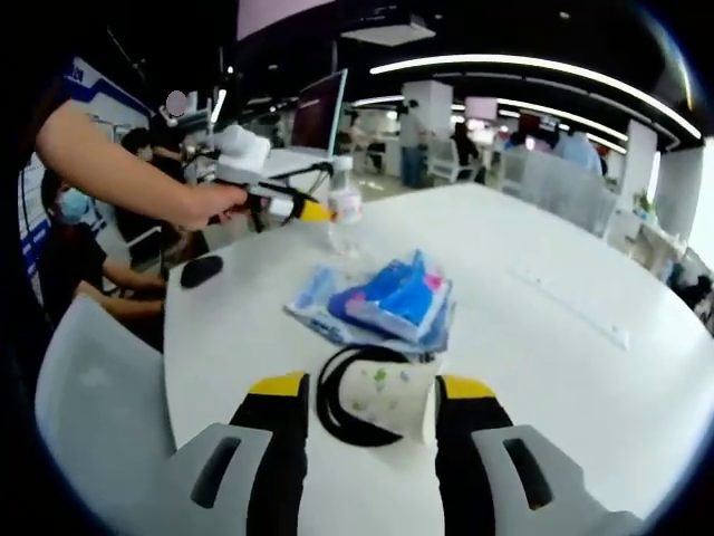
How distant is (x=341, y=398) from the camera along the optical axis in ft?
0.58

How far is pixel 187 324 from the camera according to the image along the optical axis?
28.1 cm

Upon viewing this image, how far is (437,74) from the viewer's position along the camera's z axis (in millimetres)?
3934

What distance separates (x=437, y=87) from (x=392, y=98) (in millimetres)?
1131

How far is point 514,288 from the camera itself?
34.9cm

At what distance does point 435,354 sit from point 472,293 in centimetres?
15.1

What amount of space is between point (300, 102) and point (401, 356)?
0.83 m

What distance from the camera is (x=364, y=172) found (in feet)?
14.57

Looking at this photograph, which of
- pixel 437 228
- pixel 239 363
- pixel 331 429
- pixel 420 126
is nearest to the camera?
pixel 331 429

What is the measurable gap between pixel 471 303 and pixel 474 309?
14mm

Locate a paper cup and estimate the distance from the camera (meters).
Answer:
[388,400], 0.149 meters

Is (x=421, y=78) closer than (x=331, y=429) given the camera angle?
No

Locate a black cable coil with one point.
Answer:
(334, 404)

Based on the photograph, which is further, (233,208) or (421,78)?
(421,78)

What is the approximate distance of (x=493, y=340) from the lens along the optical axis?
266mm

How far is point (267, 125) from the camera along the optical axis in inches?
156.97

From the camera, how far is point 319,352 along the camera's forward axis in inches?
10.24

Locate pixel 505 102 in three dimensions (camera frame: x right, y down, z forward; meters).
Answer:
(3.196, -3.912, 3.702)

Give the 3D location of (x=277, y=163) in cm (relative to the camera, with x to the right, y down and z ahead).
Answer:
(-24.9, -29.6, 56.8)
